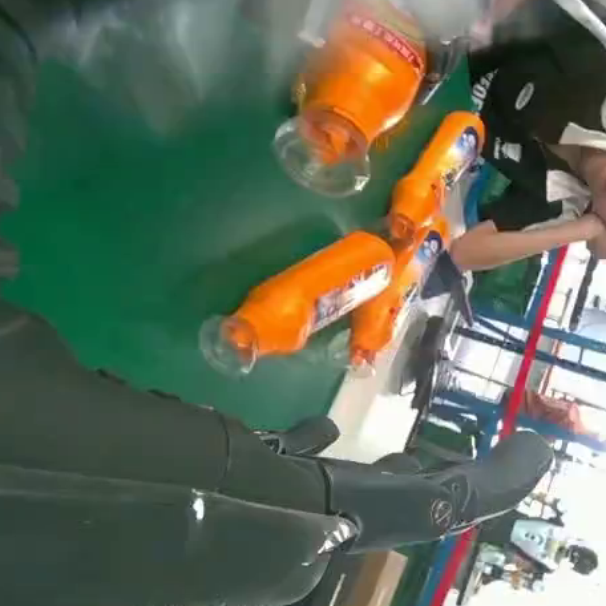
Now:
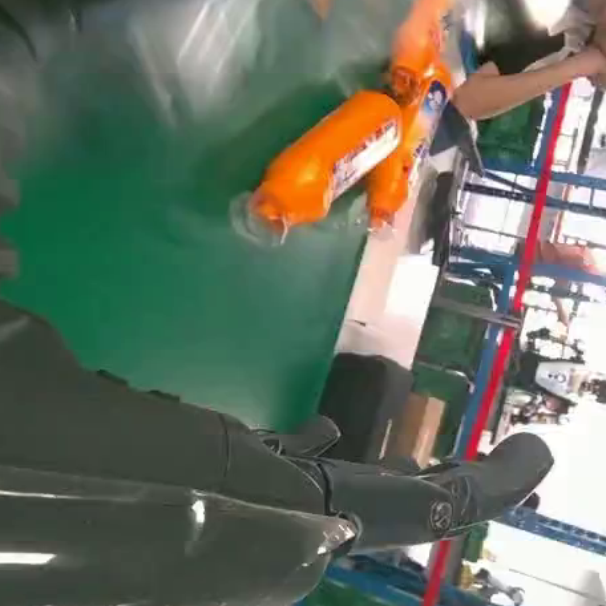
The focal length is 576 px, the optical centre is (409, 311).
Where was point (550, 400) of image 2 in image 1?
[525, 562]
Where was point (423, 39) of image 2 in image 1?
[424, 191]
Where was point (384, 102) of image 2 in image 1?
[378, 245]
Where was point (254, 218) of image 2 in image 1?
[224, 344]
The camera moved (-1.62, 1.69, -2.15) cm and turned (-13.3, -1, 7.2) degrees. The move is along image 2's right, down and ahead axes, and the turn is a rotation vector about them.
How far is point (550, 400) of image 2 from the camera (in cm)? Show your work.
Same point in image 1: (525, 562)
Lens distortion: small
With the camera's turn undone = (525, 562) rotated by (13.3, 1, -7.2) degrees = (548, 400)
Shift in x = 548 - 550 = -2 px, too small to triangulate
Estimated depth ≈ 331.2 cm
